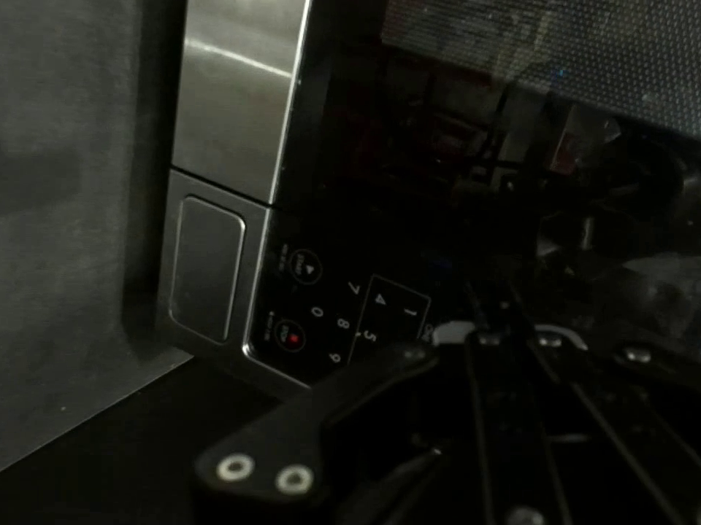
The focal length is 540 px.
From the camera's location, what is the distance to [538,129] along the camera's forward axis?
0.628ft

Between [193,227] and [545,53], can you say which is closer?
[545,53]

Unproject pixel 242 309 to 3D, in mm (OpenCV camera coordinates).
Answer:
(-53, 23, 272)

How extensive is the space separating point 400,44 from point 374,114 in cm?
2.8

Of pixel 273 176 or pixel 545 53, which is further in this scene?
pixel 273 176

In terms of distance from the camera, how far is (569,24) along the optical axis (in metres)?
0.178

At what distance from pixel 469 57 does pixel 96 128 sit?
0.167 meters

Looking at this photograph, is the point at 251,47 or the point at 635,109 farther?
the point at 251,47

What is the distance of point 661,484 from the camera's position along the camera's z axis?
0.071 metres

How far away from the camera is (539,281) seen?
20.5 cm

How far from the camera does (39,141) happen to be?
22.8cm

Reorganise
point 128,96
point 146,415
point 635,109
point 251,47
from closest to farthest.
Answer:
point 635,109 → point 251,47 → point 128,96 → point 146,415

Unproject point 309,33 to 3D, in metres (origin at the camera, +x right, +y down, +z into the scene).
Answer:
(-0.016, -0.093, 0.219)

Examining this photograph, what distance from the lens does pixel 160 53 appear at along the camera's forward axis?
264 mm

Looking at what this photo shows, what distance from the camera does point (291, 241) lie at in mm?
252

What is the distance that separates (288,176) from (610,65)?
137 millimetres

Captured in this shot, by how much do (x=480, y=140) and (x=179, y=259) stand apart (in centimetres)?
16.4

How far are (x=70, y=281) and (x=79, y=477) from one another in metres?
0.107

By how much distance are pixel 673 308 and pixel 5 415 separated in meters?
0.300

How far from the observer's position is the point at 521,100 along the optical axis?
0.192 meters

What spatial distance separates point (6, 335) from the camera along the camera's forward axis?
0.253 metres

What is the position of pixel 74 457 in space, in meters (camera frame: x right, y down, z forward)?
(-0.149, 0.106, 0.305)

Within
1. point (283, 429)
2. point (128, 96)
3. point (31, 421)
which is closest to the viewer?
point (283, 429)
